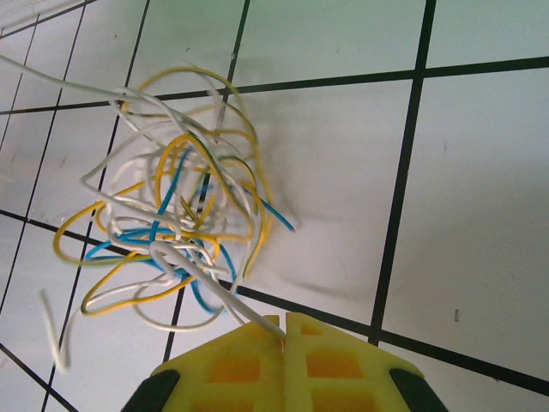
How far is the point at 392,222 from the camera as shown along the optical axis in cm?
12.6

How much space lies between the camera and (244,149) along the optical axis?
17.1 cm

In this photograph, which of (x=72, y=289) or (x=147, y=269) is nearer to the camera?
(x=147, y=269)

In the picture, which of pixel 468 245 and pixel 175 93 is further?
pixel 175 93

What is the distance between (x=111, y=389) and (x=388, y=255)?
0.564 ft

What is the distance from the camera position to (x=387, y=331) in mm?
120

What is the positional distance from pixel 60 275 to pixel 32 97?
7.80 inches

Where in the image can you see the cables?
(172, 223)

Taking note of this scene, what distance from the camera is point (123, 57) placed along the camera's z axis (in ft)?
0.823

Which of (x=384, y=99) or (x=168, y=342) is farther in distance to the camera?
(x=168, y=342)

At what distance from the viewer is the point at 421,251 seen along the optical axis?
119 millimetres

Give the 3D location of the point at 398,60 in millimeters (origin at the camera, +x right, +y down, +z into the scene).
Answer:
(50, -60, 137)

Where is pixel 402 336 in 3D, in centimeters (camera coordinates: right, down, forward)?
(4.5, 4.4, 11.7)

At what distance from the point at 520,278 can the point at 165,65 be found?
0.221 metres

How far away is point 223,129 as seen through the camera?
0.182 m

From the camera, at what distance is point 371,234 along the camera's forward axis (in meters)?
0.129

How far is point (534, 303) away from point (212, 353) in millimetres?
95

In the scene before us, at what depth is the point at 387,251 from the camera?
0.125 meters
